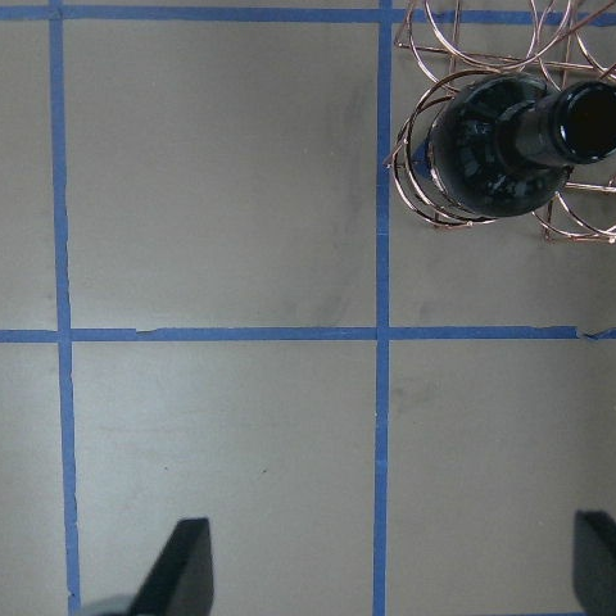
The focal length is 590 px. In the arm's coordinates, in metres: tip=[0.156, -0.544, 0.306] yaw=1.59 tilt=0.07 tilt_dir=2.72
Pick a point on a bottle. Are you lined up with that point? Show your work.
Bottle: at (504, 144)
Spot straight below the gripper: (349, 370)
Gap right in the image ≈ 0.063 m
Gap up in the image ≈ 0.128 m
Image right, in the arm's axes = (cos(yaw), sin(yaw)) = (cos(1.59), sin(1.59)) = (-0.019, 1.000)
Image up, in the arm's axes = (-sin(yaw), cos(yaw)) = (-1.000, -0.019)
Move = gap right * image right + gap up * image up = 0.063 * (-0.019, 1.000) + 0.128 * (-1.000, -0.019) = (-0.129, 0.061) m
New position = tip + move = (0.156, -0.544) + (-0.129, 0.061) = (0.027, -0.483) m
Length of the move = sqrt((-0.129)^2 + 0.061^2) = 0.143 m
Lined up (within 0.02 m)? 0.143 >= 0.02, so no
